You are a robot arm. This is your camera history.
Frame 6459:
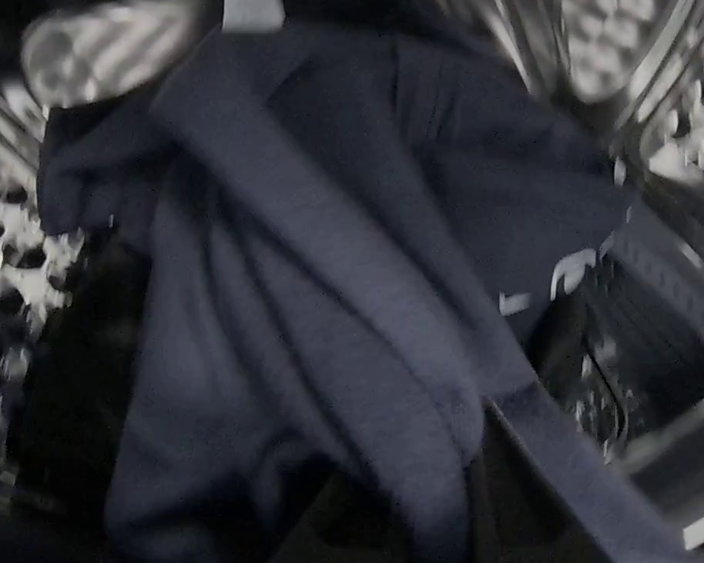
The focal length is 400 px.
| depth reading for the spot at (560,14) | 17.2 centimeters |
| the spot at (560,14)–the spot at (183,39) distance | 21.1 centimeters |
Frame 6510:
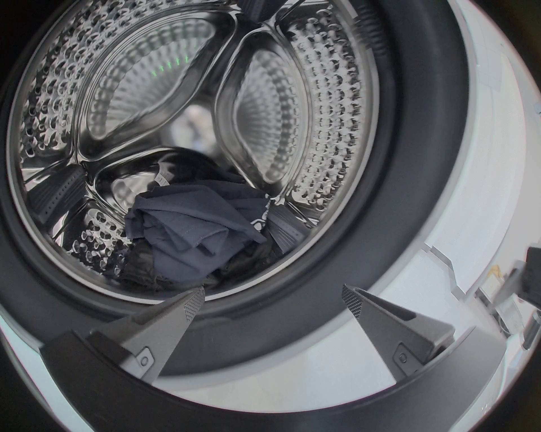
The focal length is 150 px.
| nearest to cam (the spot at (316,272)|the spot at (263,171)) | the spot at (316,272) |
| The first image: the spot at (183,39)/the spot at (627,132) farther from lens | the spot at (627,132) |
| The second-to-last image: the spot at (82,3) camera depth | 15.3 centimeters |
